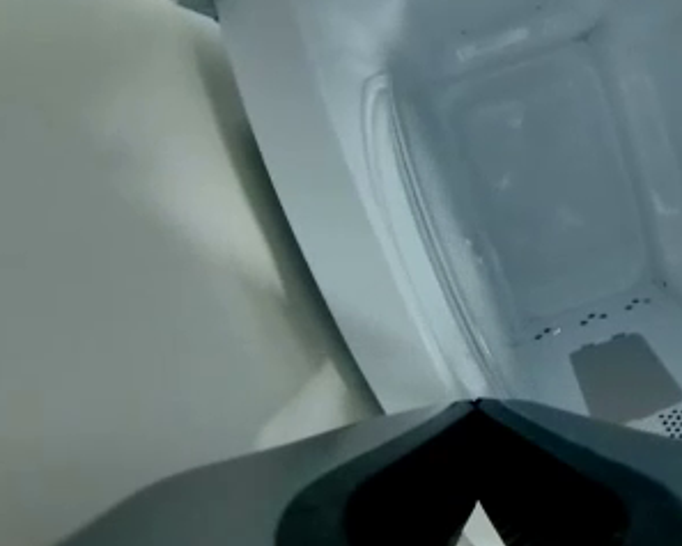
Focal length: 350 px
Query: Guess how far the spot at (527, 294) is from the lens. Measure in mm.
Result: 328 millimetres.
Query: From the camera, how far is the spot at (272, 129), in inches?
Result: 5.7 inches.
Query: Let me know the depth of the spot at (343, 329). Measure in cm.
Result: 16.4 centimetres.
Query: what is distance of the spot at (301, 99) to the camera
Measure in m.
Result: 0.138 metres.
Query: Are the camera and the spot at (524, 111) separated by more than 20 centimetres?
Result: Yes.
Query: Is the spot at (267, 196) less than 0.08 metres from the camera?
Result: No.
